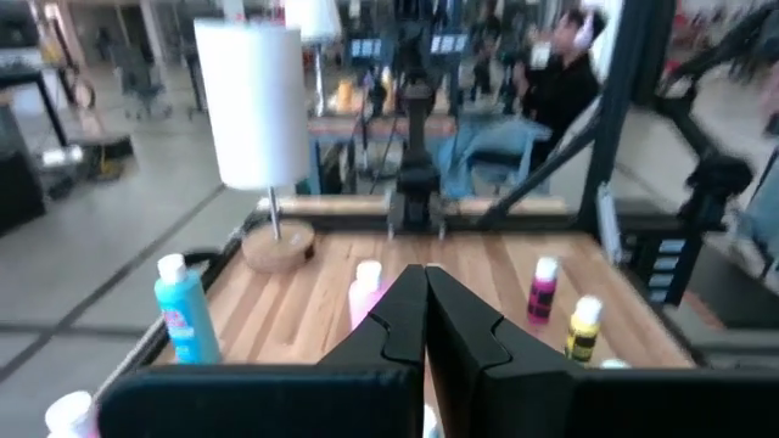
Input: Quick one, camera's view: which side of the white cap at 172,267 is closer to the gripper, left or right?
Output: right
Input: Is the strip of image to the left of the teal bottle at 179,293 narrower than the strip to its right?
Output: yes
